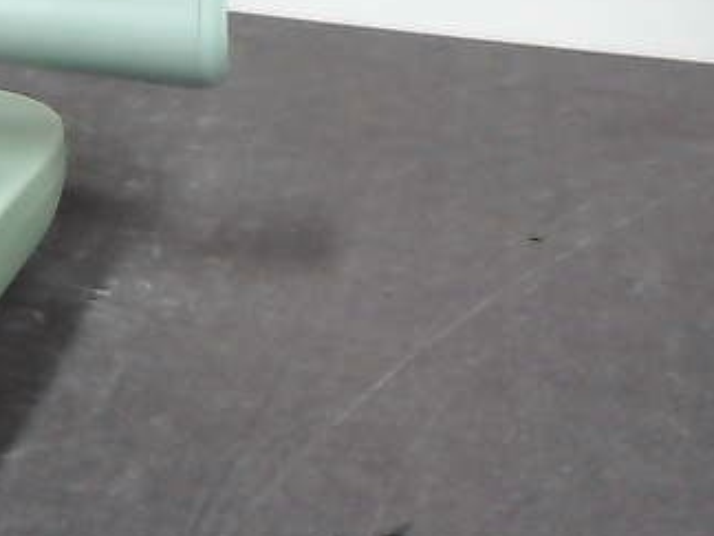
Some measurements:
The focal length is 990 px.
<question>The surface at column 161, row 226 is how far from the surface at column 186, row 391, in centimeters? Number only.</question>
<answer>11.8</answer>
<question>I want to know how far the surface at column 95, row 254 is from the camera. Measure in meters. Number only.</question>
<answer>0.406</answer>
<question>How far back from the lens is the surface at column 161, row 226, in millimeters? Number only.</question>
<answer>433</answer>
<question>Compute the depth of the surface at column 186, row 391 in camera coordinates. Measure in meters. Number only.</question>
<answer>0.335</answer>
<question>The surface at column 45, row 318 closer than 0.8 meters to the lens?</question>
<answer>yes</answer>
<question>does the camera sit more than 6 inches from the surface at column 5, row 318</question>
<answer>yes</answer>
